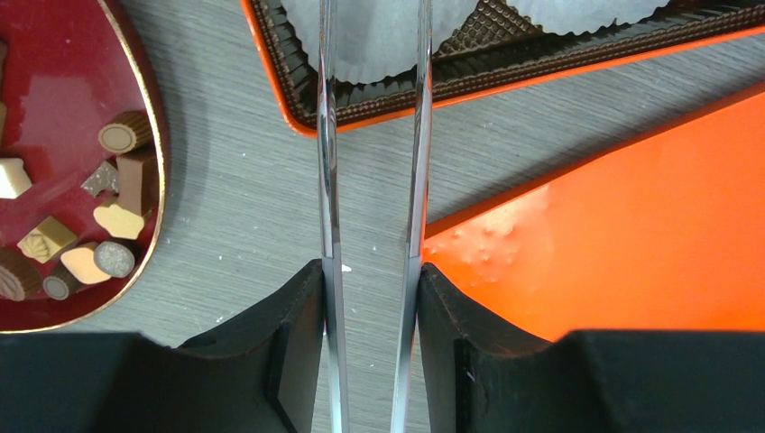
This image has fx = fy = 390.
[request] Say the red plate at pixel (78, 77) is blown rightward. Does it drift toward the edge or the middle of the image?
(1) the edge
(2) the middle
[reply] 2
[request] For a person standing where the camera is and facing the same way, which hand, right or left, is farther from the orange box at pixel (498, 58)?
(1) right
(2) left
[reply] 2
